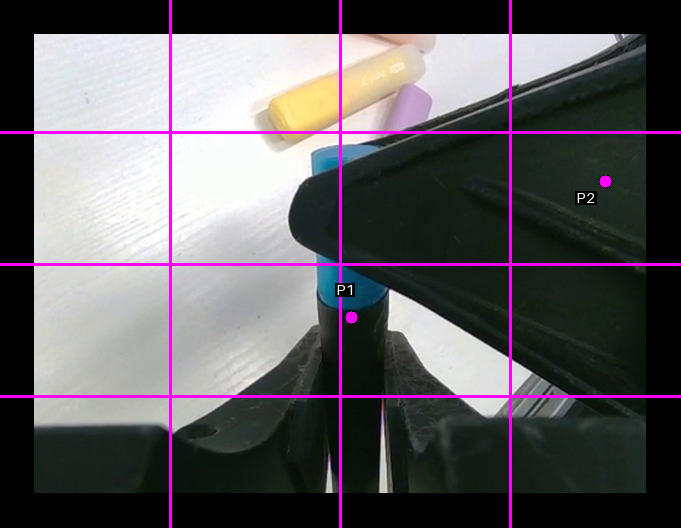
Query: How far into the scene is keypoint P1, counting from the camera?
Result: 4.3in, roughly.
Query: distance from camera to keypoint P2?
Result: Roughly 3.0in.
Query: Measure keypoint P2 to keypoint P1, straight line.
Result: It's about 2.3in.
